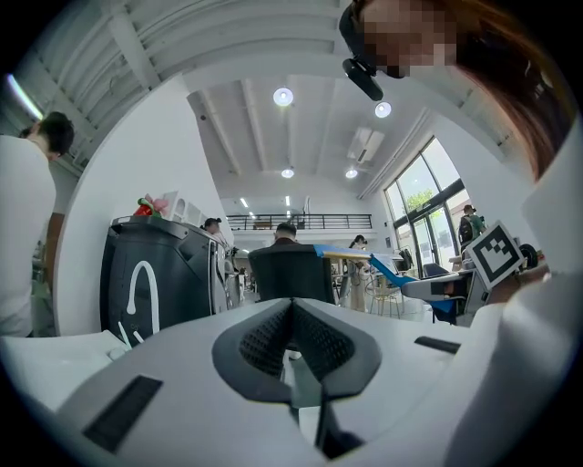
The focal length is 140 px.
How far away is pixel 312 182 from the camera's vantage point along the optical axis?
7374 mm

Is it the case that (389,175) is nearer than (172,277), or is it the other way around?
(172,277)

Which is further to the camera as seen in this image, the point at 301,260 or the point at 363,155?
the point at 363,155

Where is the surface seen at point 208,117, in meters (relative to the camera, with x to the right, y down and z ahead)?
(-3.165, -4.336, 3.891)

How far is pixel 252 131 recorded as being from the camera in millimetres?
4996

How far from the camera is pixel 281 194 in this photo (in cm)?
712.3

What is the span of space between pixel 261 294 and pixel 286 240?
0.432 m

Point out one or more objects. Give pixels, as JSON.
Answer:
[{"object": "squeegee", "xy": [377, 265]}]

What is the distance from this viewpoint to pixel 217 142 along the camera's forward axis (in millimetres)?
5103

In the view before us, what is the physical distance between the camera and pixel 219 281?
2.853ft

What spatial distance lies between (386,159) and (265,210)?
248.05 inches

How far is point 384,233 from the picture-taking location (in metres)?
6.045

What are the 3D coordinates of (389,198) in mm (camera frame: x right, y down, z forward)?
(5016, -1675, 6125)

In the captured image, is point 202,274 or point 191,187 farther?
point 191,187

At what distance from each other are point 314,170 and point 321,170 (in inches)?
13.96

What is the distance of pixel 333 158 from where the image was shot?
6323 millimetres

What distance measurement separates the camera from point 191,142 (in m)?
2.145

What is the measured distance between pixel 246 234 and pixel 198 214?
4366 mm
